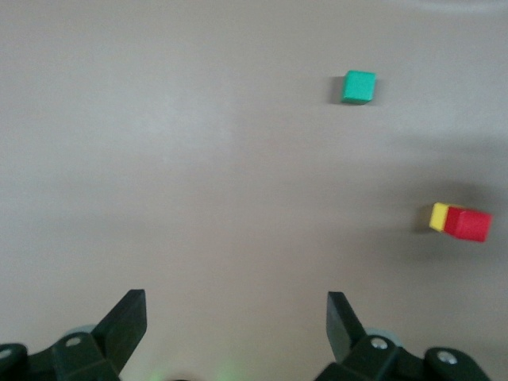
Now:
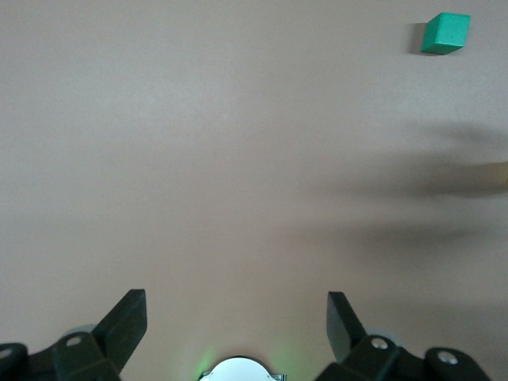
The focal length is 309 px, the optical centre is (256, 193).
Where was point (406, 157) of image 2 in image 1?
[333, 198]
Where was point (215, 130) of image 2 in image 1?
[157, 171]
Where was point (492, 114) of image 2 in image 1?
[413, 159]
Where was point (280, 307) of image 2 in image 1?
[220, 335]
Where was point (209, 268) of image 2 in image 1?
[155, 296]
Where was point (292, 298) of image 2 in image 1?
[231, 327]
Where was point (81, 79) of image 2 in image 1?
[44, 127]
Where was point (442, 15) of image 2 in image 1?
[350, 72]
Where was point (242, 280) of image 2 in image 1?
[185, 308]
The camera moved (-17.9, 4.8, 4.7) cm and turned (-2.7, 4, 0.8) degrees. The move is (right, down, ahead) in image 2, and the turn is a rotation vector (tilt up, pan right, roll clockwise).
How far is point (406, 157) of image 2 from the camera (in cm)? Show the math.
In image 1: (333, 198)
Lens distortion: small
Corrected for the turn = (333, 198) rotated by (2.7, -4, -0.8) degrees = (310, 183)
Disparity in x = 310 - 406 = -96 px
Pixels from centre = 310 - 256 = 54 px
Depth = (focal length × move right - pixels from centre × move ahead) / disparity = (309 × (-17.9) - 54 × 4.7) / (-96) = (-5531.1 - 253.8) / (-96) = -5784.9 / (-96) = 60.3 cm
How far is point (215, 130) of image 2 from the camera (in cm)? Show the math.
In image 1: (157, 171)
Lens distortion: small
Corrected for the turn = (157, 171) rotated by (2.7, -4, -0.8) degrees = (132, 157)
Disparity in x = 132 - 215 = -83 px
Pixels from centre = 132 - 256 = -124 px
Depth = (focal length × move right - pixels from centre × move ahead) / disparity = (309 × (-17.9) - (-124) × 4.7) / (-83) = (-5531.1 - (-582.8)) / (-83) = -4948.3 / (-83) = 59.6 cm
